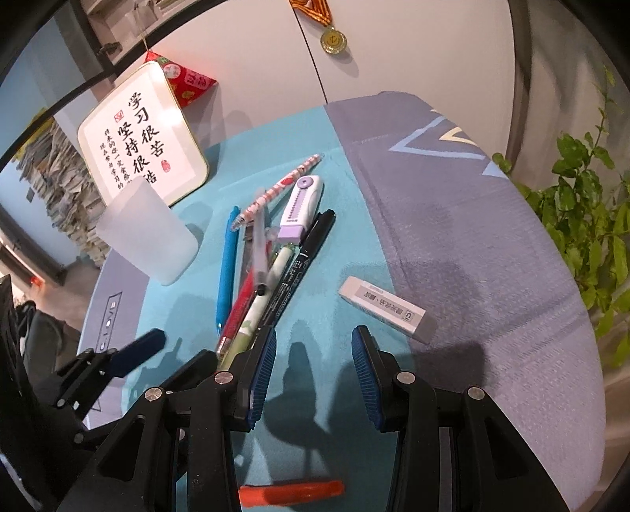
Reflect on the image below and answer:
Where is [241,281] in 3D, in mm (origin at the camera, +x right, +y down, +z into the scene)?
(-58, 10, 192)

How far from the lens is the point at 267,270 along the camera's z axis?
0.172 meters

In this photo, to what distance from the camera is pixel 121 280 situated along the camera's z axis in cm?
26.3

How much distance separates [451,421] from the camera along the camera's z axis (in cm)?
6.0

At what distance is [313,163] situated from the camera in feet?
0.801

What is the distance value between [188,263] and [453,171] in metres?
0.279

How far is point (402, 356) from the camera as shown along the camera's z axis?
127 mm

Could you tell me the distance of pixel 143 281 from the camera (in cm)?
24.3

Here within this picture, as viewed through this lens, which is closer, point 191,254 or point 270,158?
point 191,254

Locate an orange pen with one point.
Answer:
(291, 492)

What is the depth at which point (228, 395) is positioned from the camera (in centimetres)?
7.1

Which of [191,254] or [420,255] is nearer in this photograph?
[420,255]

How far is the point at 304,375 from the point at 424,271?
0.335 ft

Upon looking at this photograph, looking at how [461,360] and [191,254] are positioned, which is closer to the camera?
[461,360]

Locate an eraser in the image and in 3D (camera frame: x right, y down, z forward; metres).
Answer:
(381, 307), at (0.040, 0.023, 0.138)

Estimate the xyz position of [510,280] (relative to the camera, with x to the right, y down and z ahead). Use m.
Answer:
(0.135, 0.008, 0.125)

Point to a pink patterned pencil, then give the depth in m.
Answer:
(282, 185), 0.218 m

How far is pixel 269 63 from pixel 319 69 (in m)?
0.116

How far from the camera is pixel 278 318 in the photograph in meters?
0.164

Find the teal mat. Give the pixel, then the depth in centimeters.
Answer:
(315, 445), 11.1 centimeters

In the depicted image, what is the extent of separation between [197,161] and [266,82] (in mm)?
324

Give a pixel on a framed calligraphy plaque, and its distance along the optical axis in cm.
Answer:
(145, 134), 25.4 cm

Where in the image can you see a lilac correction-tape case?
[299,209]
